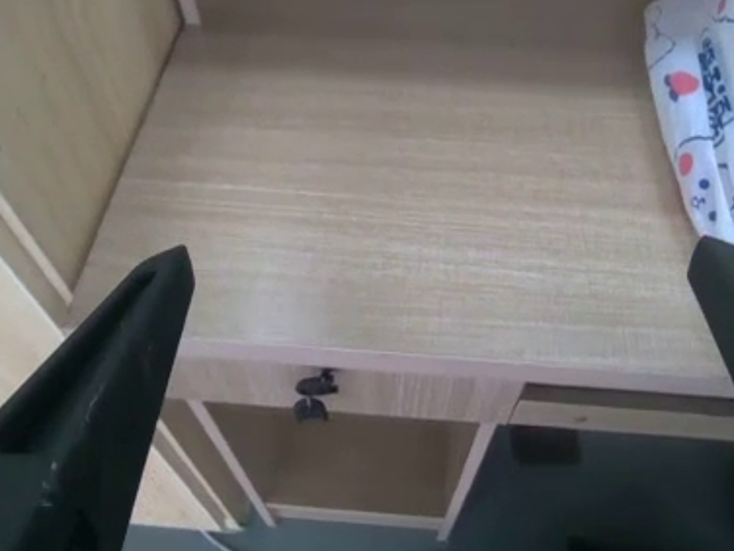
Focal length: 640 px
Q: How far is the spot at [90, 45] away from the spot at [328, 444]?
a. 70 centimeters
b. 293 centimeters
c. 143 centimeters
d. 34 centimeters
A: a. 70 centimeters
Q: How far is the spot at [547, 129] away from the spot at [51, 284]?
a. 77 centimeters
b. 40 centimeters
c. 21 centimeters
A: b. 40 centimeters
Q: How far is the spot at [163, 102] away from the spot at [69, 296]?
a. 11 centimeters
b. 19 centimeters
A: b. 19 centimeters
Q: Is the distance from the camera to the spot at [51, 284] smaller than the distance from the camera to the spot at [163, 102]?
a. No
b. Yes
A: b. Yes
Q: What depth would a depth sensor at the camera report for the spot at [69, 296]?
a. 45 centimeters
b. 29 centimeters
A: a. 45 centimeters
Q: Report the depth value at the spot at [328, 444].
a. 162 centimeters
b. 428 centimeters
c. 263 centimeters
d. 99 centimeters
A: d. 99 centimeters
